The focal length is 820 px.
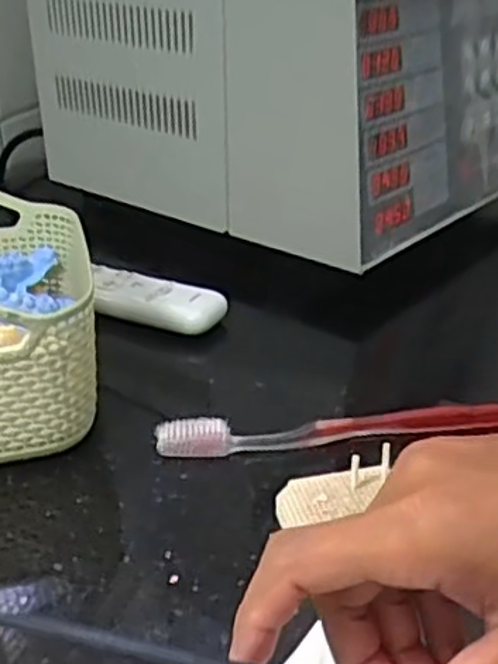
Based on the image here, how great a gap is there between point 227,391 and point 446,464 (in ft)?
0.833

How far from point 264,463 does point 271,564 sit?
175mm

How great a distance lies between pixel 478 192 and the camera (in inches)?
28.85

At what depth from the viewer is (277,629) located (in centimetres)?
24.2

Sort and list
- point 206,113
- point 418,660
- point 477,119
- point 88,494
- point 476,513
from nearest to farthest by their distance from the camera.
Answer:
point 476,513 < point 418,660 < point 88,494 < point 206,113 < point 477,119

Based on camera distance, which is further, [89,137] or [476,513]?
[89,137]

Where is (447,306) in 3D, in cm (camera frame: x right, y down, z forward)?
(19.4, -2.5, 80.2)

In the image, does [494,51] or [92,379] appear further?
[494,51]

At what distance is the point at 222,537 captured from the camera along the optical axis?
14.15 inches

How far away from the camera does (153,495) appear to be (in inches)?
15.39

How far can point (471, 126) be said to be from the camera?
0.709 meters

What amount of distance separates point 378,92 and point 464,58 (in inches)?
4.95

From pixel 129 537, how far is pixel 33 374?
0.288 ft

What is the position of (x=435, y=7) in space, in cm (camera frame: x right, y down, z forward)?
(14.1, -24.6, 63.4)

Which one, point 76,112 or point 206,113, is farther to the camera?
point 76,112

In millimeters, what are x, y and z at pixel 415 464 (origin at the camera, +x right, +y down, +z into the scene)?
(50, 40, 245)

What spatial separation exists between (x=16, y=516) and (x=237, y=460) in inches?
4.30

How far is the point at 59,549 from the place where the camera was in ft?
1.167

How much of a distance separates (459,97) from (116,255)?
34.0cm

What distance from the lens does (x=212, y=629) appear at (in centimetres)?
31.6

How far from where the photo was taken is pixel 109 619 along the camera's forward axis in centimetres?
32.1

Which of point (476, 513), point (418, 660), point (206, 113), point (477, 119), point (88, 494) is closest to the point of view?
point (476, 513)

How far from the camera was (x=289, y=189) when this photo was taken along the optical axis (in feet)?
2.619
